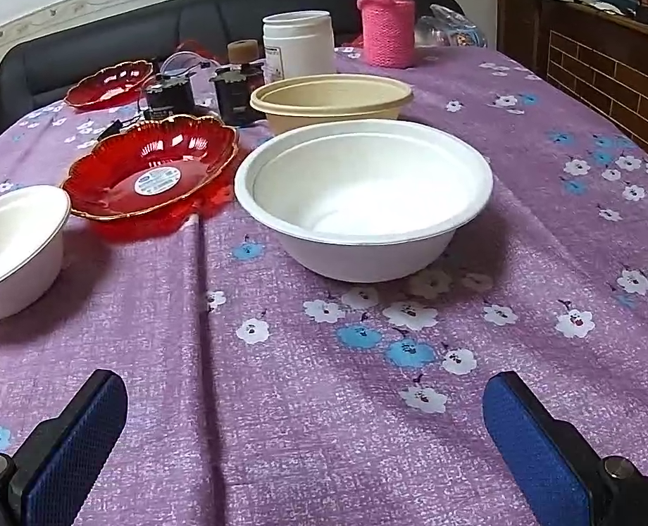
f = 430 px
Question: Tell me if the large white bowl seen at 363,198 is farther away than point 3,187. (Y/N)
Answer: N

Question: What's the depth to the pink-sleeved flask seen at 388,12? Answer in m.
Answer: 0.530 m

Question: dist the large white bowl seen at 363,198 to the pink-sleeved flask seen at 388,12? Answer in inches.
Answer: 15.2 in

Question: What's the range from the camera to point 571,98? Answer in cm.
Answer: 45.5 cm

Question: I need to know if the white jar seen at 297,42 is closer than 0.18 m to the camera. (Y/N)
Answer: N

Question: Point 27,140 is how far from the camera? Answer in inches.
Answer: 20.6 in

